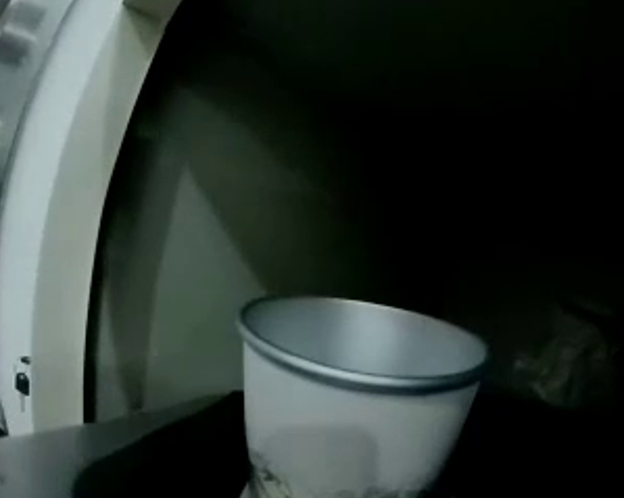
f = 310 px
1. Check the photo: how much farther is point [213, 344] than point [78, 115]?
77 millimetres
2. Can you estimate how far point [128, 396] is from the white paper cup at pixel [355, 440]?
168 millimetres
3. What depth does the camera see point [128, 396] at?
167 millimetres
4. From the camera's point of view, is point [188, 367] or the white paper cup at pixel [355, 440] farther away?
Point [188, 367]
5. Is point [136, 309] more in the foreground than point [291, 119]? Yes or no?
Yes
